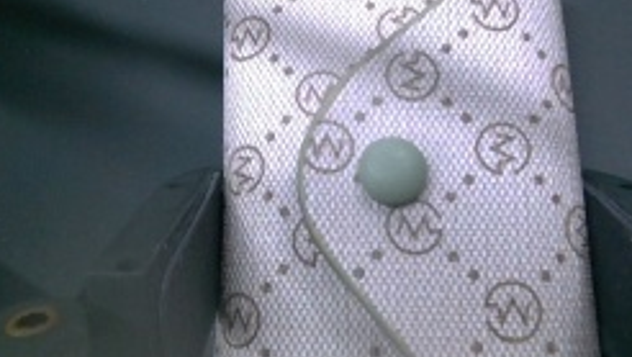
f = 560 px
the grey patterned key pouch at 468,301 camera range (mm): 80
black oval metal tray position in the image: black oval metal tray not found
